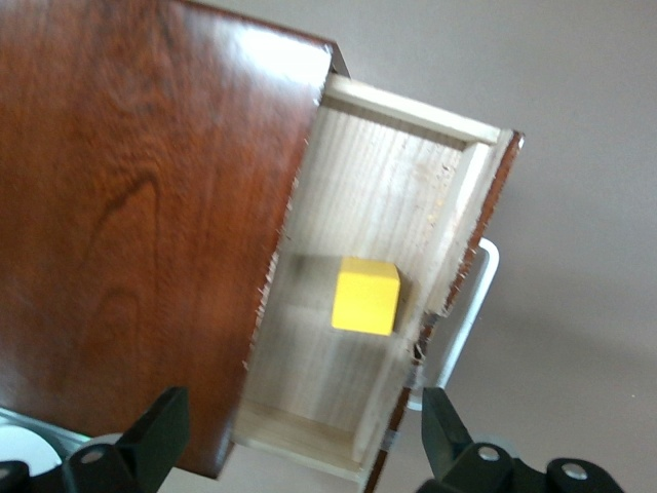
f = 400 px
**Question:** State the distance between the gripper fingertips and the drawer at (x=402, y=175). In inches, please. Write numbers in words.
**Answer:** Nine inches

**Question:** Give me the fingertip distance to the yellow block. In inches, please. Write numbers in words.
**Answer:** Six inches

